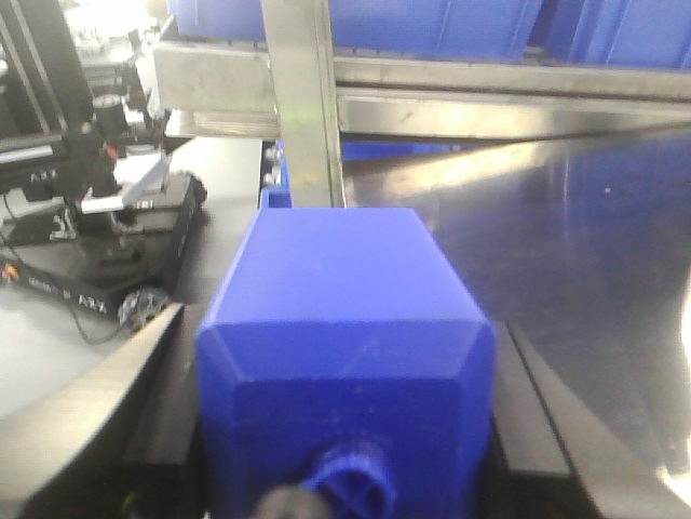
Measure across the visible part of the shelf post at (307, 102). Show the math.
Real span ≈ 6.3 cm
Edge pixels: (277, 105), (337, 100)
Span in the image = √((337 - 277)² + (105 - 100)²) = 60 px
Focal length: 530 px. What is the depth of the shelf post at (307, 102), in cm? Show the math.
Depth = focal length × real span / span in the image = 530 × 6.3 / 60 = 55.6 cm
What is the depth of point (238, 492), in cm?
7.8
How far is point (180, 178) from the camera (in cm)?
170.8
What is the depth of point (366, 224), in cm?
12.5
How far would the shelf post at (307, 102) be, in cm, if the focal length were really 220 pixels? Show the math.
Depth = focal length × real span / span in the image = 220 × 6.3 / 60 = 23.1 cm
